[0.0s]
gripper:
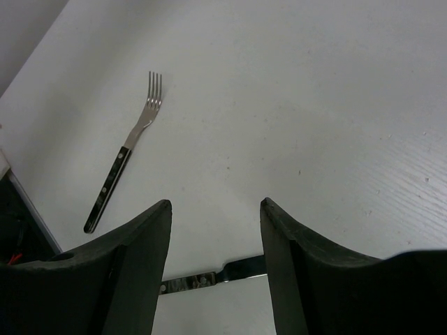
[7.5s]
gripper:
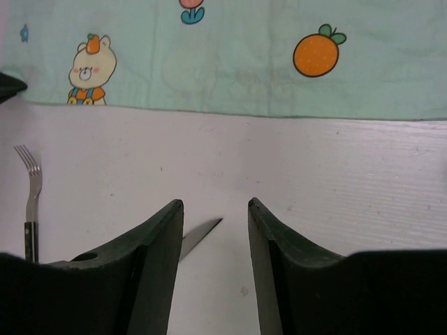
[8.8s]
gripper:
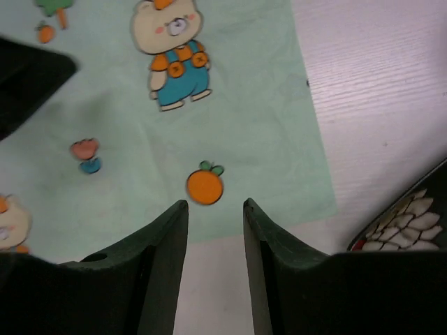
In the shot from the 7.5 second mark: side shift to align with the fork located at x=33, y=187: Left 248mm
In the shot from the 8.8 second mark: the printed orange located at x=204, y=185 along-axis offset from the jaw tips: 71mm
